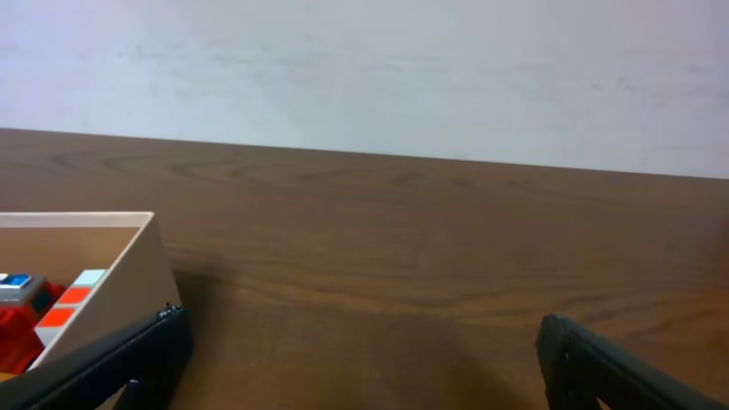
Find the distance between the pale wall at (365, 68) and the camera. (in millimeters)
551
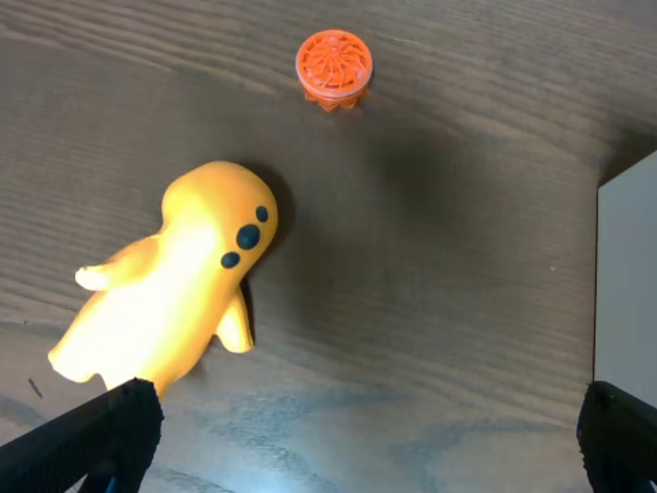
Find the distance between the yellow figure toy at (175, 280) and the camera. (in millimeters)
226
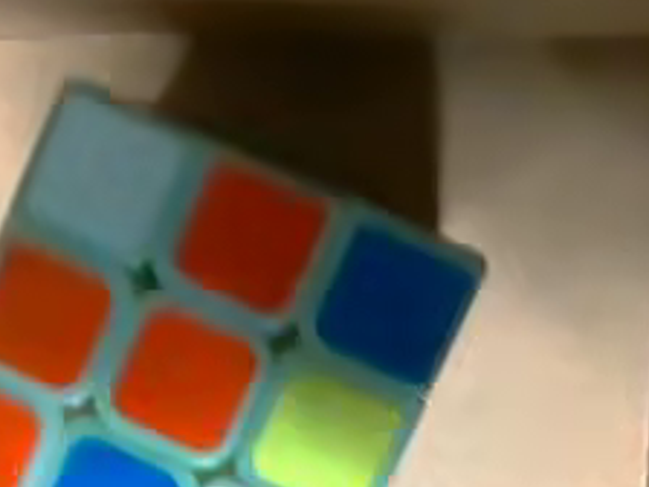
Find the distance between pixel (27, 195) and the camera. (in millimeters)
112
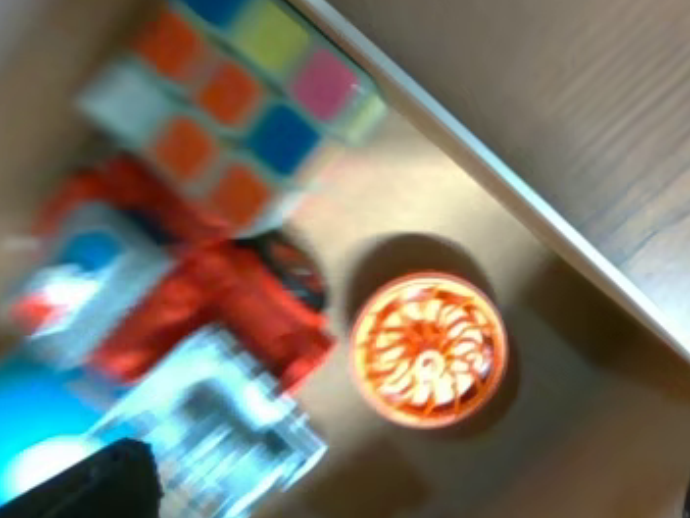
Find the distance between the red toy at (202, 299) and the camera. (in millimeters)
176
